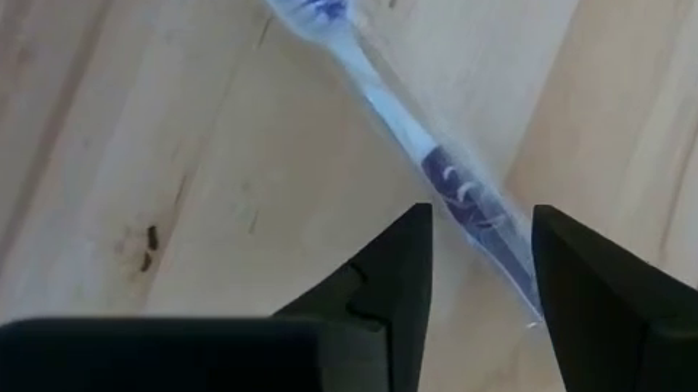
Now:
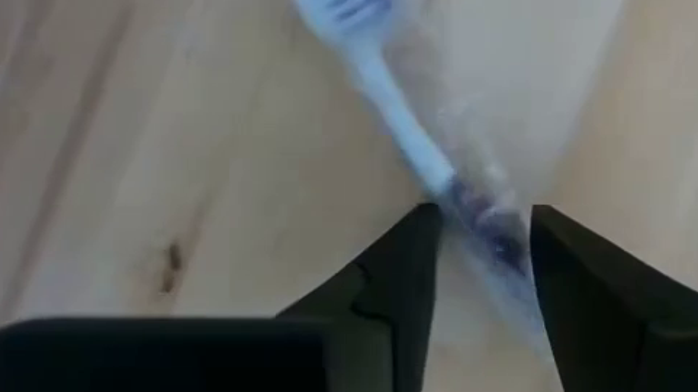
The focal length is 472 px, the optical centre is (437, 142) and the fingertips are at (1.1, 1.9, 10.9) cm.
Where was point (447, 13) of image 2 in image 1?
[415, 12]
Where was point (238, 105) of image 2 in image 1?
[214, 95]
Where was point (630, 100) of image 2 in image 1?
[581, 92]
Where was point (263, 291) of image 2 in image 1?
[246, 273]
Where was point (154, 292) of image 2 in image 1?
[134, 272]
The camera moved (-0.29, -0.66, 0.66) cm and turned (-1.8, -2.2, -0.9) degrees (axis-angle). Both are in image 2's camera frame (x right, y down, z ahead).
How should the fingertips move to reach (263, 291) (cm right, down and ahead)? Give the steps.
Match in image 1: (246, 273)
Lens distortion: small
Corrected for the turn = (246, 273) rotated by (1.8, 2.2, 0.9) degrees = (266, 253)
Shift in y = 253 − 291 = -38 px
Pixels from centre = 253 − 142 = 111 px
Depth = (focal length × move down − pixels from centre × move ahead) ÷ shift = (472 × (-0.66) − 111 × 0.66) ÷ (-38) = (-311.52 − 73.26) ÷ (-38) = -384.78 ÷ (-38) = 10.1 cm
Right of the camera = (x − centre x) × depth ÷ focal length = (263 − 437) × 10.1 ÷ 472 = -3.7 cm
Down from the camera = (y − centre y) × depth ÷ focal length = (291 − 142) × 10.1 ÷ 472 = 3.2 cm
Offset = (right, down, depth) − fingertips = (-3.7, 3.2, 10.1) − (1.1, 1.9, 10.9) = (-4.8, 1.3, -0.8) cm
Is that point where the fingertips would close? maybe
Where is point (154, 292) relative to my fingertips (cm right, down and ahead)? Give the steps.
Match in image 1: (134, 272)
Lens distortion: small
Corrected for the turn = (134, 272) rotated by (1.8, 2.2, 0.9) degrees = (159, 249)
Shift in y = 249 − 292 = -43 px
Pixels from centre = 249 − 142 = 107 px
Depth = (focal length × move down − pixels from centre × move ahead) ÷ shift = (472 × (-0.66) − 107 × 0.66) ÷ (-43) = (-311.52 − 70.62) ÷ (-43) = -382.14 ÷ (-43) = 8.9 cm
Right of the camera = (x − centre x) × depth ÷ focal length = (154 − 437) × 8.9 ÷ 472 = -5.3 cm
Down from the camera = (y − centre y) × depth ÷ focal length = (292 − 142) × 8.9 ÷ 472 = 2.8 cm
Offset = (right, down, depth) − fingertips = (-5.3, 2.8, 8.9) − (1.1, 1.9, 10.9) = (-6.4, 0.9, -2.0) cm
Is that point where the fingertips would close? no
